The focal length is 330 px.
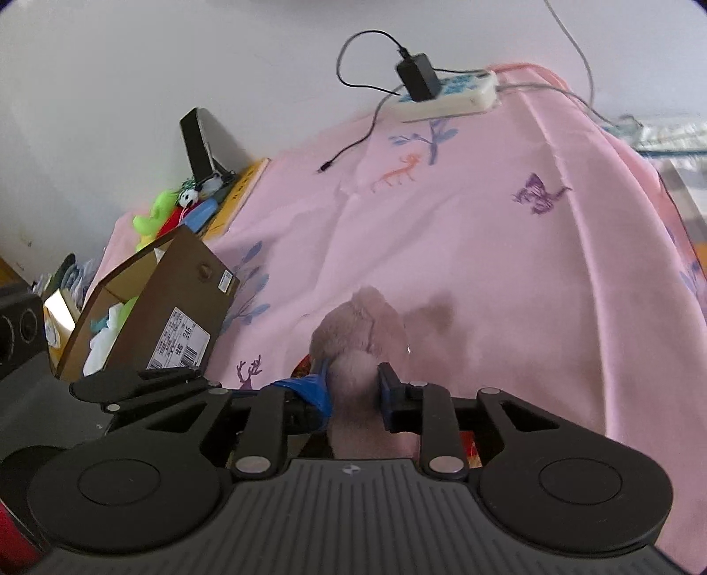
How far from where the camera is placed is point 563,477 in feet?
0.151

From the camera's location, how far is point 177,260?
33.6cm

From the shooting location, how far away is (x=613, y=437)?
0.125m

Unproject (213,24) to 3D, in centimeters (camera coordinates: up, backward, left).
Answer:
(49.9, -42.8, 26.5)

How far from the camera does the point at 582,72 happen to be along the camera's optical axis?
0.389 metres

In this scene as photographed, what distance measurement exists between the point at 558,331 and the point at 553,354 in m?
0.017

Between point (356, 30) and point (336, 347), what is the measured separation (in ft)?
1.815

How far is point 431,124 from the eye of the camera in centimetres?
43.2

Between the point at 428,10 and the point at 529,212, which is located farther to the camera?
the point at 428,10

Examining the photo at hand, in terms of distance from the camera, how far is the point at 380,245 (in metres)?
0.319

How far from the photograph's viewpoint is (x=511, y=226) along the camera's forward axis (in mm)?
253

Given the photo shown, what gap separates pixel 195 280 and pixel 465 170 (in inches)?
12.98

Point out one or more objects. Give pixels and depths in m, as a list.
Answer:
- brown cardboard box (146, 310): 0.289 m
- bear (358, 332): 0.142 m
- power strip (446, 95): 0.401 m

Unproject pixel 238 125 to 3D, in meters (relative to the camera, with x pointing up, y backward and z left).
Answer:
(0.353, -0.620, 0.249)

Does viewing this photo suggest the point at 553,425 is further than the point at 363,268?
No

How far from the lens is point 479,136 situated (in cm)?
35.6

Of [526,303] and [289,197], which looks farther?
[289,197]

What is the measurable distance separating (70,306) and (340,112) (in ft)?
3.193
